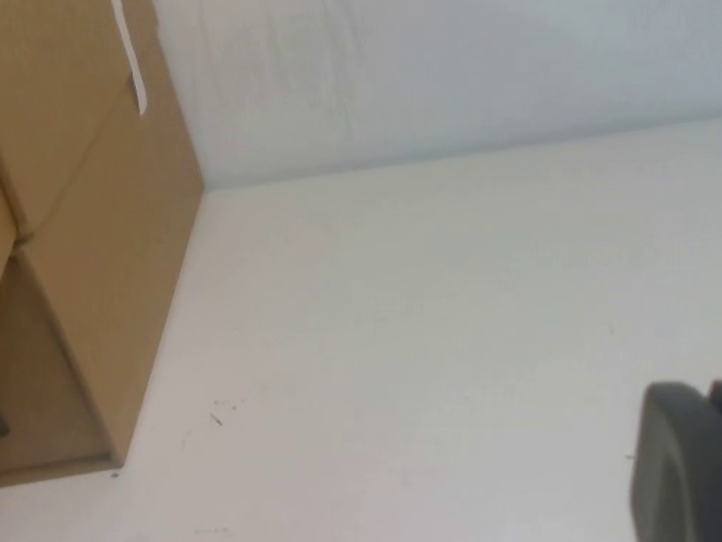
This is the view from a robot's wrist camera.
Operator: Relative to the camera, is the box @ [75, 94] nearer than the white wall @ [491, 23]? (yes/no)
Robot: yes
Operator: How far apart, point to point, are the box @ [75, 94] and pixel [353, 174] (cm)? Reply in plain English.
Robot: The Euclidean distance from the box @ [75, 94] to pixel [353, 174] measures 30.8 cm.
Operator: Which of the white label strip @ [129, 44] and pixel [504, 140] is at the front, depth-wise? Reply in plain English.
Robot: Comparing how far the white label strip @ [129, 44] and pixel [504, 140] are from the camera, the nearer is the white label strip @ [129, 44].
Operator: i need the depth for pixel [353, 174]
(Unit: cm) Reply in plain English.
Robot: The z-distance from the camera to pixel [353, 174] is 76.8 cm.
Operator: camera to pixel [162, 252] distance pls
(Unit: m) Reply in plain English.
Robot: Pixel [162, 252] sits 0.627 m from the camera.
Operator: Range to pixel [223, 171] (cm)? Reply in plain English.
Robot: The range from the camera to pixel [223, 171] is 78.6 cm.
